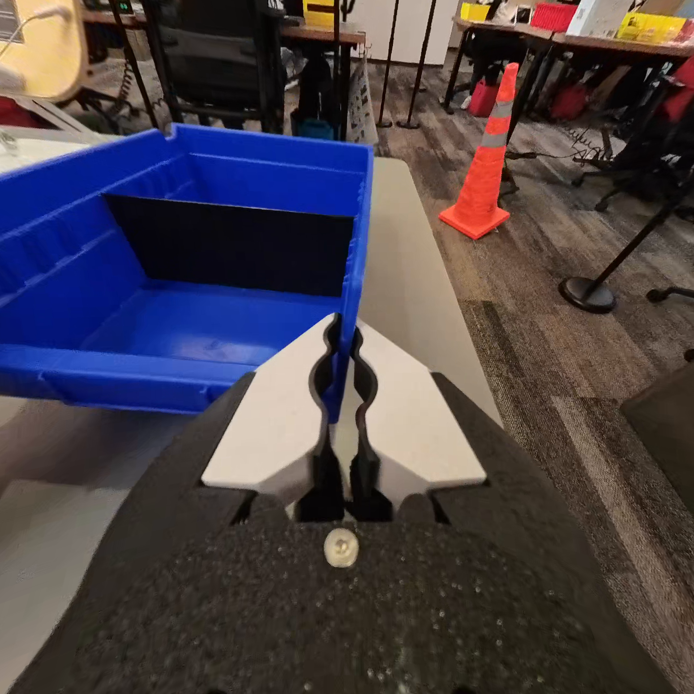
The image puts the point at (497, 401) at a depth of 101.9 cm.
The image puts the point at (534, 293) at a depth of 141.0 cm.
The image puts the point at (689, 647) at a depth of 65.9 cm.
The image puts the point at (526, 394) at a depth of 104.6 cm.
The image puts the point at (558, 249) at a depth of 167.3 cm.
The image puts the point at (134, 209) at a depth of 22.3 cm.
